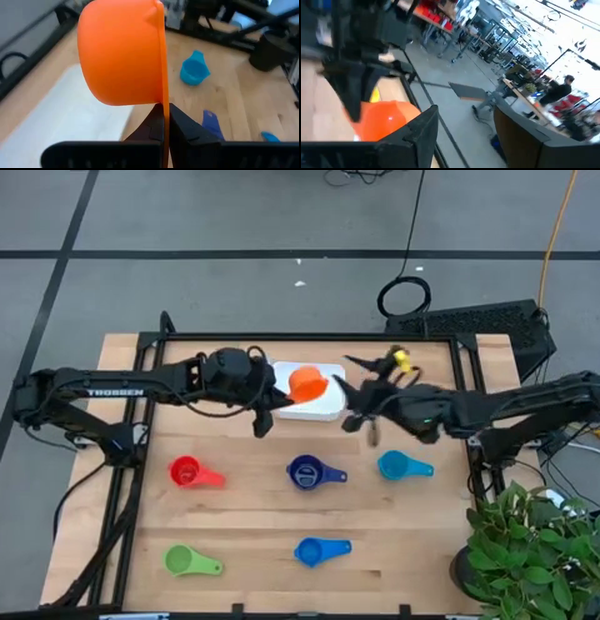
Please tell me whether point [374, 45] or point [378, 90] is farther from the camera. point [378, 90]
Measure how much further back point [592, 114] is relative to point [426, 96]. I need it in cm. 40
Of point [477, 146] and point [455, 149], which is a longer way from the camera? point [477, 146]
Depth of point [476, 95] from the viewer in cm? 342
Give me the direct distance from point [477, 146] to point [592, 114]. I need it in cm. 219
